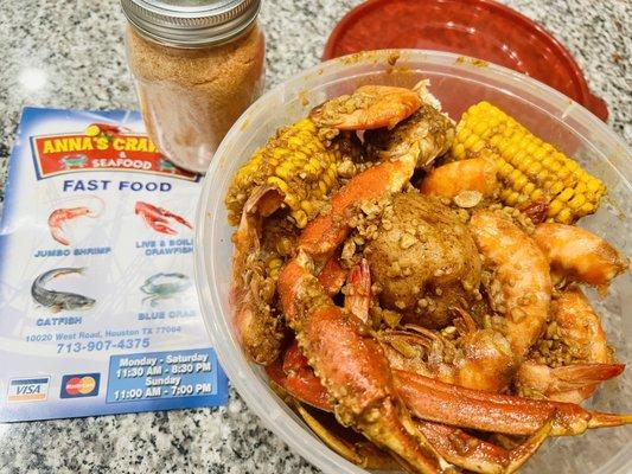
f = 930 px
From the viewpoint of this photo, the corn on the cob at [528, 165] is 46.8 cm away.
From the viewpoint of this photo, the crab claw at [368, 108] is 44.9 cm away.
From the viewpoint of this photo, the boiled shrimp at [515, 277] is 42.8 cm away.
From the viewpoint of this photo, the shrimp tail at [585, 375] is 40.4 cm away.
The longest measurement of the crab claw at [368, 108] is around 5.3 cm.
